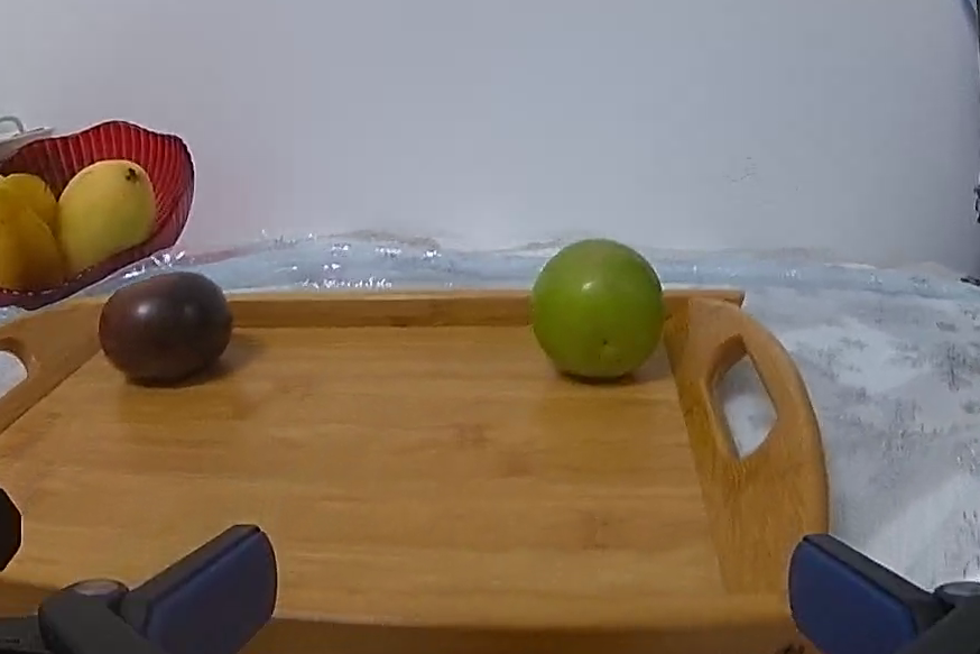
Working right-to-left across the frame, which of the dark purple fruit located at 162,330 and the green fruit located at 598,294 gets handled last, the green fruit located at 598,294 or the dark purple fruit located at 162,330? the dark purple fruit
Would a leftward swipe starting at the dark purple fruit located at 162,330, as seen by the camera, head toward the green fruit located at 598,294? no
